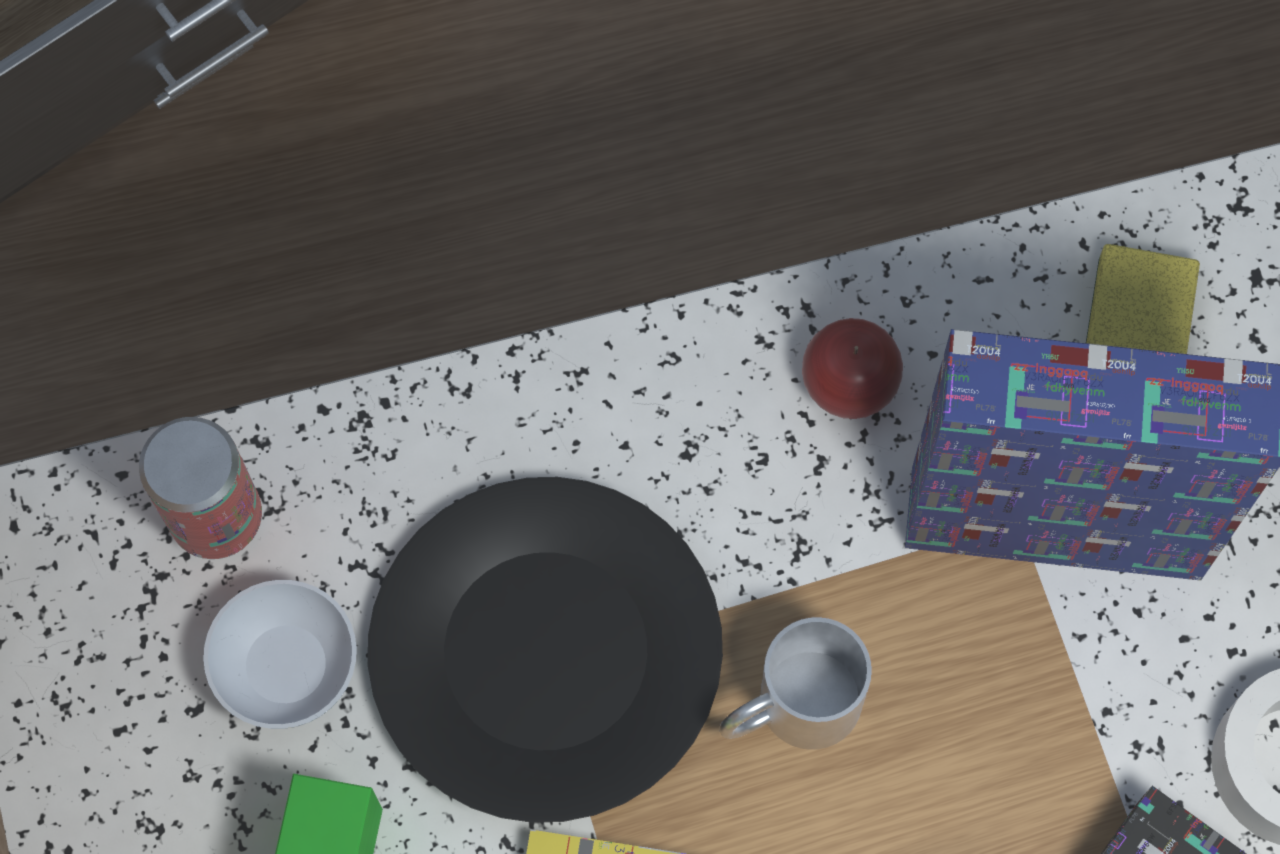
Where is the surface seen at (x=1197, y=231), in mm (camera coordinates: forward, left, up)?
(2018, -402, 141)

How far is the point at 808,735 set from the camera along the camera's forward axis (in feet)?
6.096

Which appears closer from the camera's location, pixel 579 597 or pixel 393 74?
pixel 579 597

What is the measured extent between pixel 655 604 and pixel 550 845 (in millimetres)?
183

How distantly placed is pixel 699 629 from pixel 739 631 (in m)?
0.031

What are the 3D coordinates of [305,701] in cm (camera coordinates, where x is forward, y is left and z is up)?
(190.6, 22.8, -18.7)

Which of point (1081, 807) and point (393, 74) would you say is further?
point (393, 74)

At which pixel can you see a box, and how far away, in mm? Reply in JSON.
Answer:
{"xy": [1091, 454], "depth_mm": 1707}

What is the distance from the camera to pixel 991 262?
2.011m

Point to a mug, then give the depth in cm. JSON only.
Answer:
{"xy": [808, 686], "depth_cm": 190.9}

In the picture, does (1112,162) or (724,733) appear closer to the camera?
(724,733)

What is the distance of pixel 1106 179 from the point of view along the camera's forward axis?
2.908 meters

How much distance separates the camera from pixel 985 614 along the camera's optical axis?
75.92 inches

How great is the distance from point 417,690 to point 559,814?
0.130 meters

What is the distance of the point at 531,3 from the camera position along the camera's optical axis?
2.977m

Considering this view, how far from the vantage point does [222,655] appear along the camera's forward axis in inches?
75.04

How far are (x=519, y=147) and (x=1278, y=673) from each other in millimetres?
1278

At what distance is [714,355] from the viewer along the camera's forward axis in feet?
6.530

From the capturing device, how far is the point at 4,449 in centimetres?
282.3
